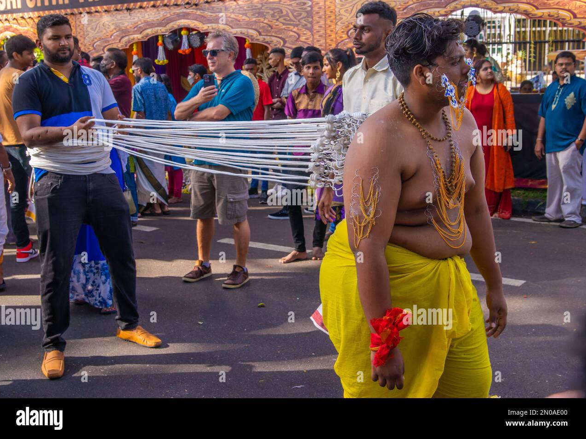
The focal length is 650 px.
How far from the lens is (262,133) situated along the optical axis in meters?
3.40

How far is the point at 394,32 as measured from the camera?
218cm

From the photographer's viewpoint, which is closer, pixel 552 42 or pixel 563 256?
pixel 563 256

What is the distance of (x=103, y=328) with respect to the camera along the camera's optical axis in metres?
4.47

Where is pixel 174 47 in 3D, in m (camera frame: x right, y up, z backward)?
(-2.42, 3.53, -13.26)

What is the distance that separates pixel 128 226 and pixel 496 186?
17.6 ft

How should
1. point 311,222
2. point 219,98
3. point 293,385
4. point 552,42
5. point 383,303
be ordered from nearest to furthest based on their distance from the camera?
1. point 383,303
2. point 293,385
3. point 219,98
4. point 311,222
5. point 552,42

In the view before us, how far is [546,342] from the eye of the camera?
401 centimetres

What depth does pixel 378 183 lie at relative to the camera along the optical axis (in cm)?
208

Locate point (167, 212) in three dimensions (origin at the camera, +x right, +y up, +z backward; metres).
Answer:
(-1.68, 0.09, -8.65)

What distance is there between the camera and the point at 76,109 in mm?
3760

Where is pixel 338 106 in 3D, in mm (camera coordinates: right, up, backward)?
(378, 932, -5325)

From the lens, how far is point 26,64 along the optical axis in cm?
633

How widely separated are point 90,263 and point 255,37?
287 inches

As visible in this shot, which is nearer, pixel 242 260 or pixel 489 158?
pixel 242 260

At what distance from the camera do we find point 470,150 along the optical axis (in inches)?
94.6

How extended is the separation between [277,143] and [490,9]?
23.3 ft

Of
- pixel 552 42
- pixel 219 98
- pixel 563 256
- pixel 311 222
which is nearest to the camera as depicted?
pixel 219 98

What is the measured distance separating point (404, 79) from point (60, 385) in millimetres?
2605

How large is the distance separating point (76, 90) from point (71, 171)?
0.47 meters

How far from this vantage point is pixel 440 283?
2.21 m

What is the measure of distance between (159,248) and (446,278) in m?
4.91

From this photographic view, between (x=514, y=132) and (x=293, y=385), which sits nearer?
(x=293, y=385)
